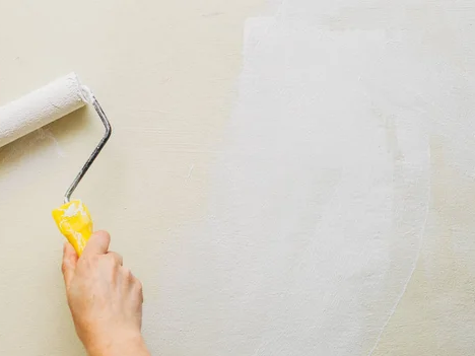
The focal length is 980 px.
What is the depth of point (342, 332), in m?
1.224
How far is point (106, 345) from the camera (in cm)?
107.8
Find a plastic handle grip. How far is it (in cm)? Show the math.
Position in the image: (74, 223)
Edge pixels: (67, 203), (83, 248)
Size in pixels = √((83 − 67)² + (248 − 203)²) = 48 px
Real size ≈ 5.5 cm
Depth = focal length × real size / size in pixels = 980 × 5.5 / 48 = 112.3 cm
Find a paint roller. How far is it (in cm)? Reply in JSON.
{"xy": [27, 124], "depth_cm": 116.1}
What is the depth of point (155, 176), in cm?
120.4
